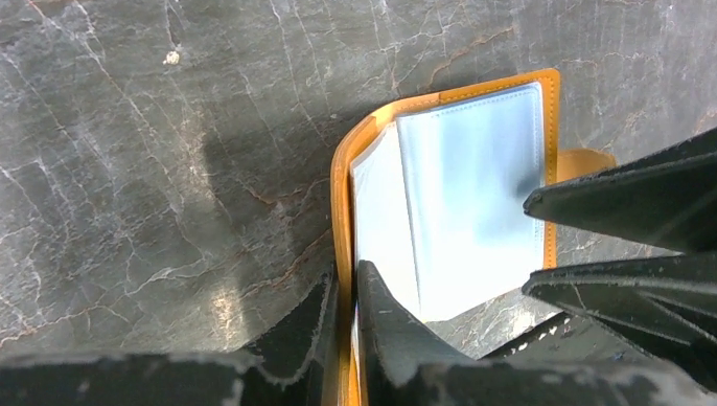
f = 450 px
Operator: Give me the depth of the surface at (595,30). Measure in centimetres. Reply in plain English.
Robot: Maybe 26.1 cm.
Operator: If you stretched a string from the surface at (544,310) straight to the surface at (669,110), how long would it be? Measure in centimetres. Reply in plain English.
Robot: 19.0 cm or so.
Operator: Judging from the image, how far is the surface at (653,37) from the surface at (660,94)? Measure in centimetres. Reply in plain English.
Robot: Around 4.5 cm.
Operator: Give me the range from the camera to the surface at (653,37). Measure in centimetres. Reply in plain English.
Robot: 30.5 cm, roughly.
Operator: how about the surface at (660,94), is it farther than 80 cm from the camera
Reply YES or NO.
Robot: NO
